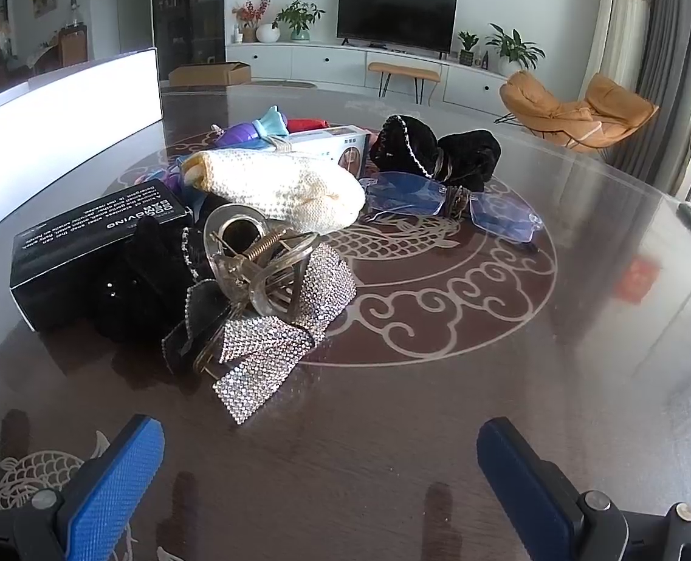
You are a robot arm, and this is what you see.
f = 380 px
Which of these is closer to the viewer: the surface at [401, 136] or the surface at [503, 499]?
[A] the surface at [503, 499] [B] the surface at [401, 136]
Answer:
[A] the surface at [503, 499]
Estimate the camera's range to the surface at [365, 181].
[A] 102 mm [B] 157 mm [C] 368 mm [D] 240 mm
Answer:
[D] 240 mm
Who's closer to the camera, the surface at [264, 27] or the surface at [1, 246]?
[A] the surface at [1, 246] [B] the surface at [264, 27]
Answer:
[A] the surface at [1, 246]
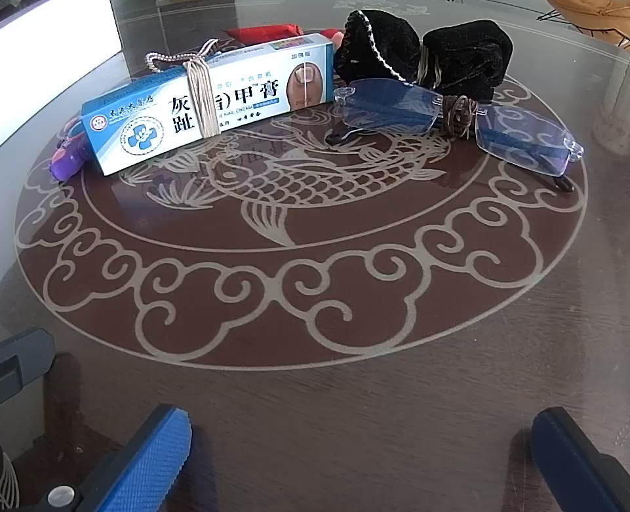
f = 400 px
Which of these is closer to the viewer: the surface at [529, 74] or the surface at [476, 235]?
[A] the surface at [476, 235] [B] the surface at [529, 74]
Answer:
[A] the surface at [476, 235]
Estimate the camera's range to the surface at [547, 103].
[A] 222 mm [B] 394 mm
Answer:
[A] 222 mm
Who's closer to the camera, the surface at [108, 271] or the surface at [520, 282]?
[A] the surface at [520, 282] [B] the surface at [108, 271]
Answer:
[A] the surface at [520, 282]
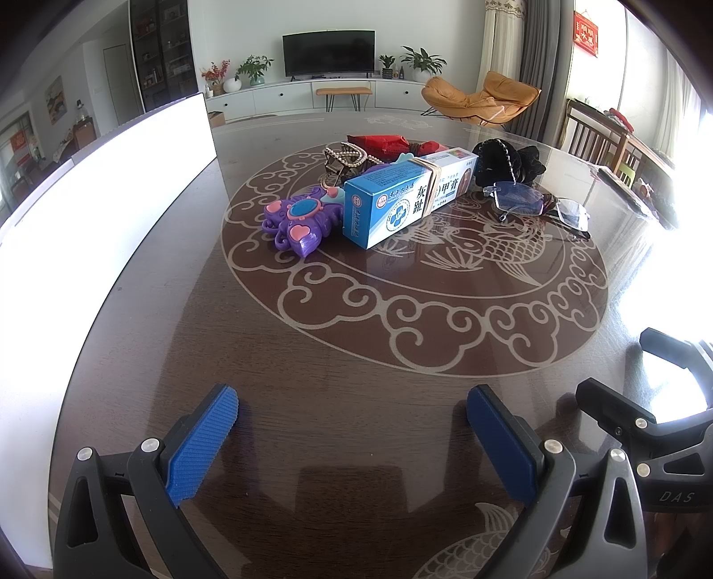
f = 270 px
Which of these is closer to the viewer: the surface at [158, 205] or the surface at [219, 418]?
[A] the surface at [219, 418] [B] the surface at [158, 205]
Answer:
[A] the surface at [219, 418]
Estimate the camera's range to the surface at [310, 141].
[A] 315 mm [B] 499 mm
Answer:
[A] 315 mm
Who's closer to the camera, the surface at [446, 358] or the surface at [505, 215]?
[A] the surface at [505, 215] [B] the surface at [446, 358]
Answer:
[B] the surface at [446, 358]
